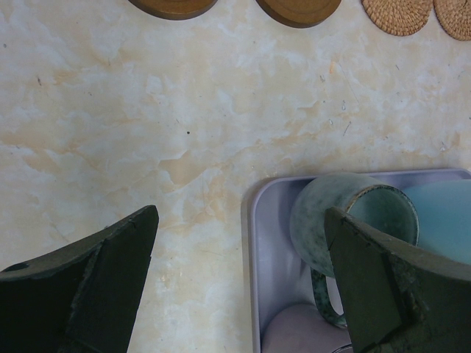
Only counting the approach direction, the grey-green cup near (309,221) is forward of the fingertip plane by 0.044 metres.
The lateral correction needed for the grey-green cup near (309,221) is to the right.
